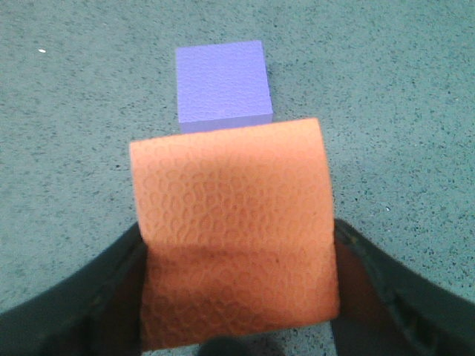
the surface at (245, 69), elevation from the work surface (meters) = 0.060
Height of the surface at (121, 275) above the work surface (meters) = 0.170
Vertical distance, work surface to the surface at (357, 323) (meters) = 0.155
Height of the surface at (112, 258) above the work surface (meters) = 0.166
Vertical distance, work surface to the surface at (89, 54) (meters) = 0.000
